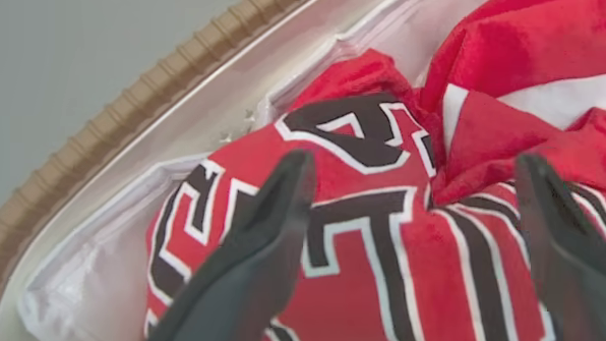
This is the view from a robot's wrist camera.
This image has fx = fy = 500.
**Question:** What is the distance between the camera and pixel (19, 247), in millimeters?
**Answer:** 153 millimeters

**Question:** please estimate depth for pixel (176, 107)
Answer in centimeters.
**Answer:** 16.3 centimeters

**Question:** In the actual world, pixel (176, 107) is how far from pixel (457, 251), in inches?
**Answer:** 3.9 inches

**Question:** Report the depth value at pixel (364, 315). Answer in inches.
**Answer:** 4.4 inches

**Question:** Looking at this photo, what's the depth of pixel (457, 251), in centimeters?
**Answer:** 10.4 centimeters

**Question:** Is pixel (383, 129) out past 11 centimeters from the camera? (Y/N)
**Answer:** Y

